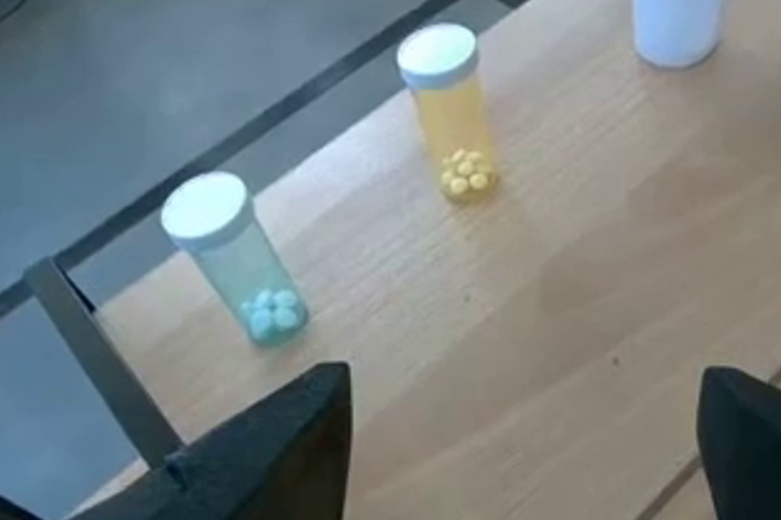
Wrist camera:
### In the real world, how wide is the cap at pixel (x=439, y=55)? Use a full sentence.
From the image, the width of the cap at pixel (x=439, y=55) is estimated at 2.6 centimetres.

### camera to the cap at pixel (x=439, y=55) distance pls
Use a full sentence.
The depth at the cap at pixel (x=439, y=55) is 26.0 centimetres.

